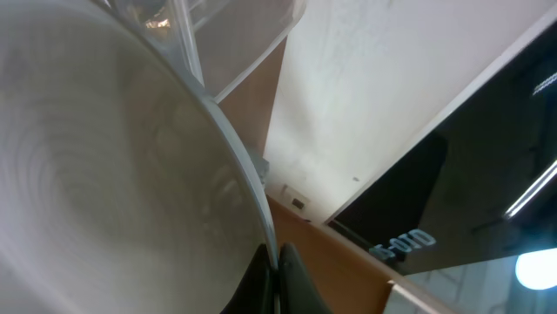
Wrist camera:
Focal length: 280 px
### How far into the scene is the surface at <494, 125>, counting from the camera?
53.4 centimetres.

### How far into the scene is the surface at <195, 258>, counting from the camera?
12.4 centimetres.

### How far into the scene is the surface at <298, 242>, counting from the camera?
133.3 centimetres.

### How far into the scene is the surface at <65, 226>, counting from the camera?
13.5 centimetres.

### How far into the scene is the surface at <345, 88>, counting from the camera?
66.2 centimetres.

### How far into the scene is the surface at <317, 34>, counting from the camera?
59.3 centimetres.

